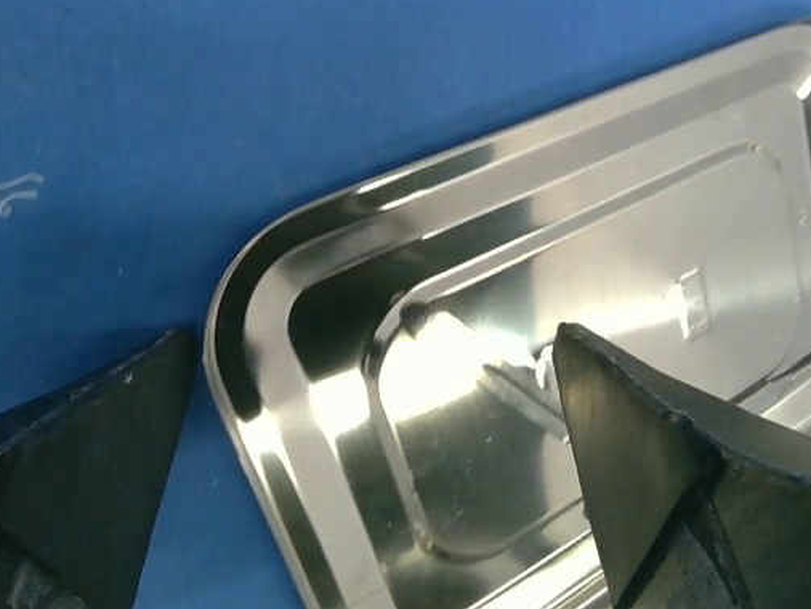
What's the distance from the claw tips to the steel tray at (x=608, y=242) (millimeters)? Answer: 87
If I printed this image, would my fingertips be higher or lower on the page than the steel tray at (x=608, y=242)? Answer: lower
